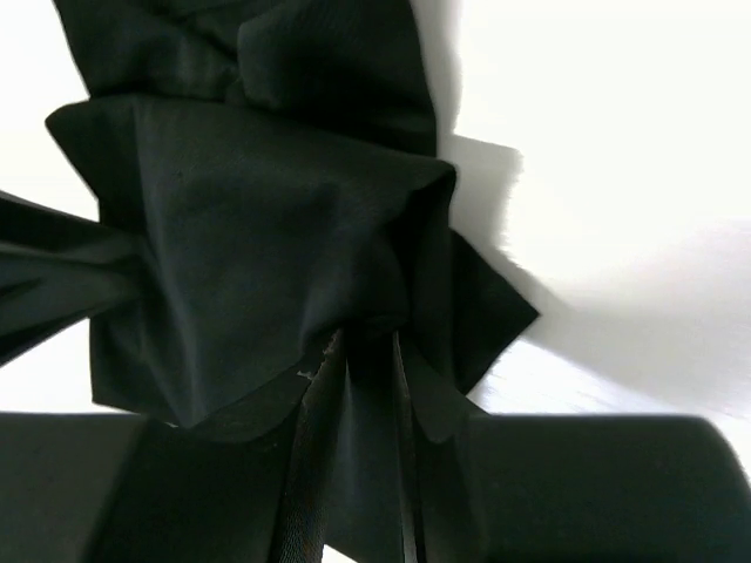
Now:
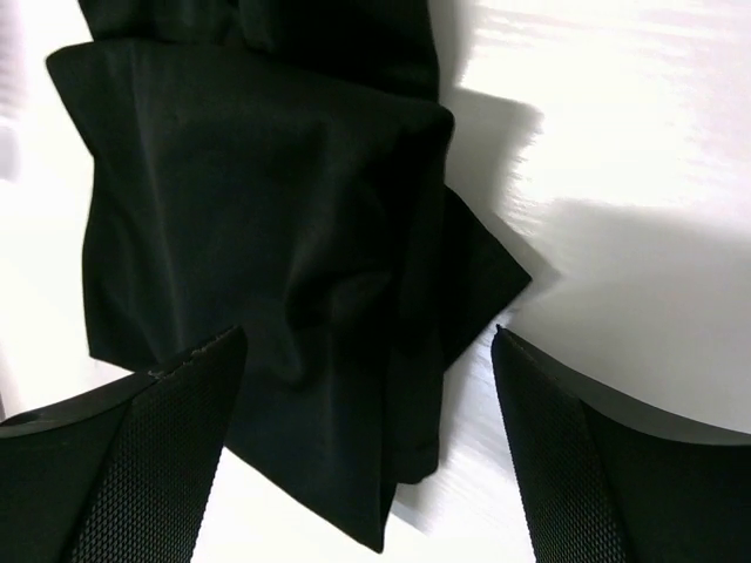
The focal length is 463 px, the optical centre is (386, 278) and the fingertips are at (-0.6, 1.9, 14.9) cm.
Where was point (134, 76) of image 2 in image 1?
[137, 134]
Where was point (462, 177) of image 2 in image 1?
[463, 216]
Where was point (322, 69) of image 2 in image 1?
[322, 123]
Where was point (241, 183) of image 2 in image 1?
[251, 233]
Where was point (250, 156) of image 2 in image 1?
[259, 208]
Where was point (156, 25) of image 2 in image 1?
[154, 79]
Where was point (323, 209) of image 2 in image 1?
[337, 261]
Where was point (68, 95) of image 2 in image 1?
[71, 151]
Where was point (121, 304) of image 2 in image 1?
[131, 348]
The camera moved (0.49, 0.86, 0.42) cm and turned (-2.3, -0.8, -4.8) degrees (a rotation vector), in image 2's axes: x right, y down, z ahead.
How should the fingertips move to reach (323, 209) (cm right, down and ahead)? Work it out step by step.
Same point in image 1: (337, 261)
Lens distortion: small
Corrected for the turn = (337, 261) rotated by (2.3, 0.8, 4.8) degrees = (346, 239)
Disparity in y = 239 - 209 = 30 px
Pixels from centre = 239 - 278 = -39 px
Depth = (focal length × move down - pixels from centre × move ahead) / disparity = (463 × 0.86 - (-39) × 0.42) / 30 = (398.18 - (-16.38)) / 30 = 414.56 / 30 = 13.8 cm
Right of the camera = (x - centre x) × depth / focal length = (323 - 386) × 13.8 / 463 = -1.9 cm
Down from the camera = (y - centre y) × depth / focal length = (209 - 278) × 13.8 / 463 = -2.1 cm
Offset = (right, down, depth) - fingertips = (-1.9, -2.1, 13.8) - (-0.6, 1.9, 14.9) = (-1.3, -4.0, -1.1) cm
Between the fingers? no
